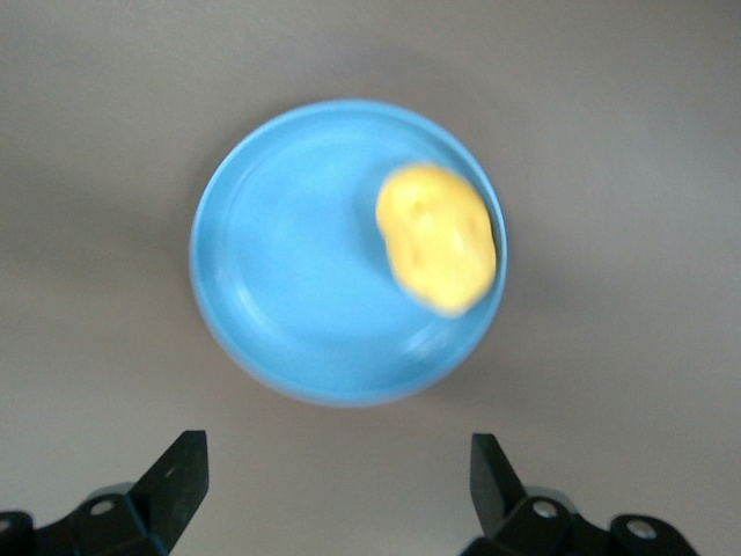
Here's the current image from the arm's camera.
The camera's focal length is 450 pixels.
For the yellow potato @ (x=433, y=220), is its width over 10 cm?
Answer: no
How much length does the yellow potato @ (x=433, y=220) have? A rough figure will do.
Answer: 9 cm
